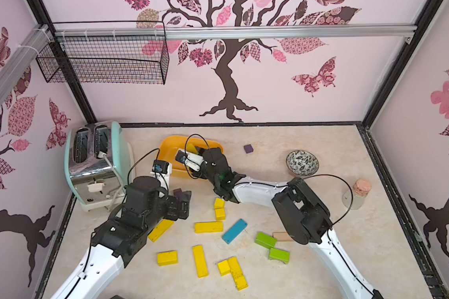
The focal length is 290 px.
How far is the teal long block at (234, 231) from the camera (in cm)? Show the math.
Real size ≈ 9.3 cm
Endpoints: (224, 241), (244, 221)
Size in pixels = sqrt((244 - 224)^2 + (241 - 221)^2) = 28 px
Depth = focal length * real size / size in pixels = 290 * 9.3 / 28 = 96.3 cm
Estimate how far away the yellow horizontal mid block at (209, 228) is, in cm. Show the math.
Real size ≈ 9.6 cm
Endpoints: (194, 228), (224, 228)
Size in pixels = 224 - 194 = 30 px
Depth = focal length * real size / size in pixels = 290 * 9.6 / 30 = 92.8 cm
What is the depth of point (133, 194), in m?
0.565
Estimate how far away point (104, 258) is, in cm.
50.5
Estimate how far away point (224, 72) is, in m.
1.098
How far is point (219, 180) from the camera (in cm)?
83.7
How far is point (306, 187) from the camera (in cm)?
65.5
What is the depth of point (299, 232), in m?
0.622
